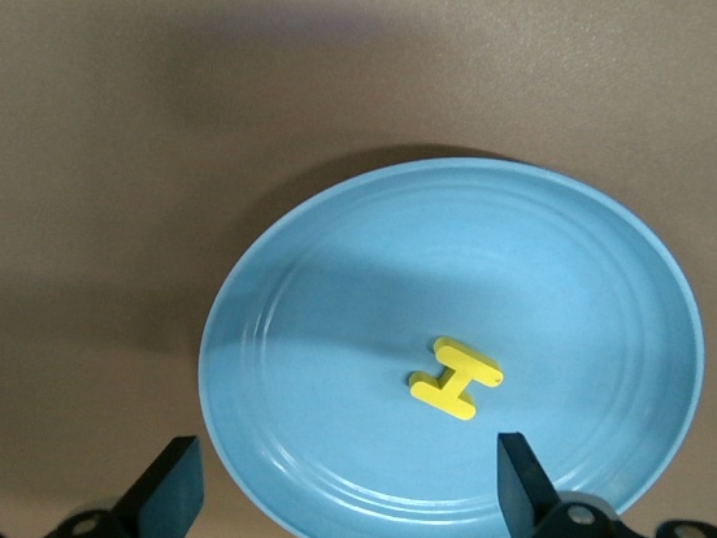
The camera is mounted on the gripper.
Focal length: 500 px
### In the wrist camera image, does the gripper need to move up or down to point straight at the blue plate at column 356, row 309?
Up

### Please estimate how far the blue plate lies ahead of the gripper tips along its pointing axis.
About 4.5 cm

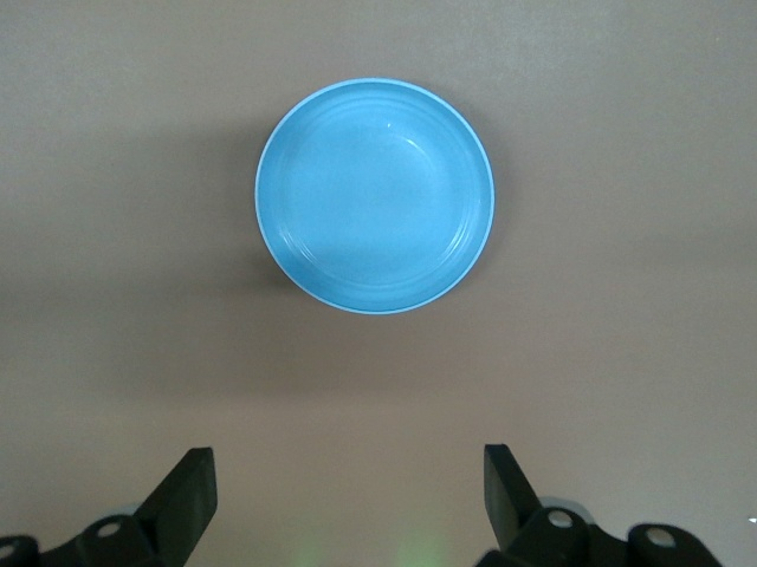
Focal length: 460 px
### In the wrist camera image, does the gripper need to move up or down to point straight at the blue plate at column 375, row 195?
Up

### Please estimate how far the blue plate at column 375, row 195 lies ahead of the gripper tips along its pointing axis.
About 24.3 cm

